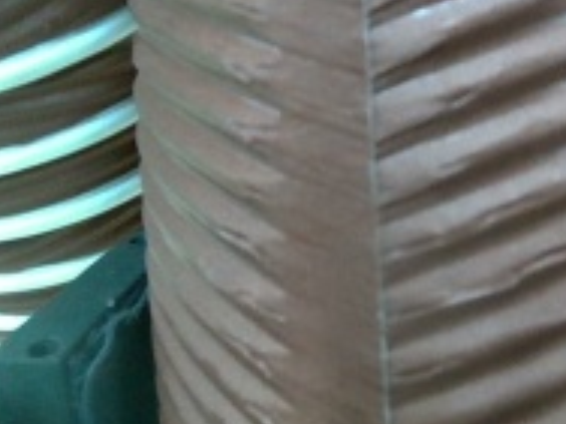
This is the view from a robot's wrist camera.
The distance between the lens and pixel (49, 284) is 4.4 inches.
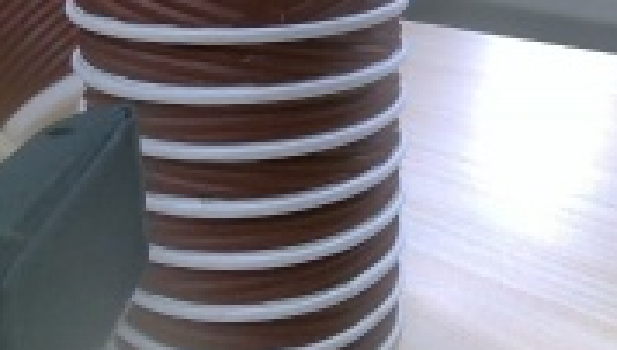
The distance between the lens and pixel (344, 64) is 6.8 inches.
